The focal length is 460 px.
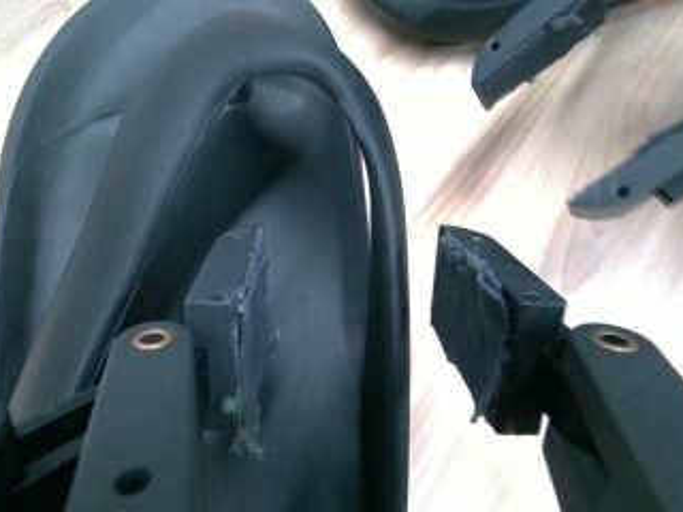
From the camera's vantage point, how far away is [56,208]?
14.0 centimetres

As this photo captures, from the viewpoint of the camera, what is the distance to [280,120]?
5.73 inches

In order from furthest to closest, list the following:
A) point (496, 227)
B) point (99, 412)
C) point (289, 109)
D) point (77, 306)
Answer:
point (496, 227) > point (289, 109) > point (77, 306) > point (99, 412)

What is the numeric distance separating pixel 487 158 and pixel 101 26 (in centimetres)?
15.7

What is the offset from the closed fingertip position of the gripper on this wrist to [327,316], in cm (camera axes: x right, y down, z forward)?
(-0.6, 1.7, 3.4)

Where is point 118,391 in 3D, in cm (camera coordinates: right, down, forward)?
(-2.9, 1.8, 5.9)

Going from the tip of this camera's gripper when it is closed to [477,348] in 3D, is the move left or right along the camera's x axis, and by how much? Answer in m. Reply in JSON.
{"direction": "right", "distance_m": 0.023}

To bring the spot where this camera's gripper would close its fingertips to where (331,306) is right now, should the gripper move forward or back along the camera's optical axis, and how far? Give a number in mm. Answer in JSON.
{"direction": "forward", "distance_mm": 36}

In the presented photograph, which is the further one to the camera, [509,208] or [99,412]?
[509,208]

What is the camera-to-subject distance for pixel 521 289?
0.250ft

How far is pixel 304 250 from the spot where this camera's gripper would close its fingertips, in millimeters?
42

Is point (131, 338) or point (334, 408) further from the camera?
point (334, 408)

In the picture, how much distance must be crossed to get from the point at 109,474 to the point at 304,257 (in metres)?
0.107

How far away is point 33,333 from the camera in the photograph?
12.2 centimetres

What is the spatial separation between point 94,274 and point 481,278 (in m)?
0.078

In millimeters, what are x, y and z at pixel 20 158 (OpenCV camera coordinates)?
(-104, -32, 142)

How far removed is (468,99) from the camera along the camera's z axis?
205mm

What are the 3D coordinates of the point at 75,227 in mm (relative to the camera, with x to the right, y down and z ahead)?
(-83, -9, 139)

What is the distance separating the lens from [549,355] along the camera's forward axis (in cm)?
7.4

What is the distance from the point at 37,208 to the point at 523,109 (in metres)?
0.196

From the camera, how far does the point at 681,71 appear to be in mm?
243

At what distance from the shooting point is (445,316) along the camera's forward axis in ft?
0.334

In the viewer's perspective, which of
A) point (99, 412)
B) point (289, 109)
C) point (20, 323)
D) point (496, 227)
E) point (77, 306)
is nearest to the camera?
point (99, 412)

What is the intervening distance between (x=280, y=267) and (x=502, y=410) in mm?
86

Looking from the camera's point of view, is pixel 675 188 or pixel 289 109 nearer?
pixel 675 188

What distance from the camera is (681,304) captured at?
195mm
